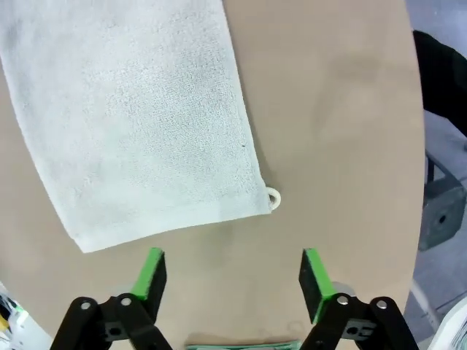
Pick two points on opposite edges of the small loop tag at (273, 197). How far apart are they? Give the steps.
True span ≈ 1.7 cm
Endpoints: (272, 188), (276, 208)
Apparent span = sqrt((276 - 272)^2 + (208 - 188)^2) = 20 px
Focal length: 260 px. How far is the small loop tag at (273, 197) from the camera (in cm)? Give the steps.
Depth = focal length * true span / apparent span = 260 * 1.7 / 20 = 22.1 cm
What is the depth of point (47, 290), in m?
0.276
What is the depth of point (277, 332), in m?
0.298
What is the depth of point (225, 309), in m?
0.275
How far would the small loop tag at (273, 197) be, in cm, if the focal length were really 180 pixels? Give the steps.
Depth = focal length * true span / apparent span = 180 * 1.7 / 20 = 15.3 cm
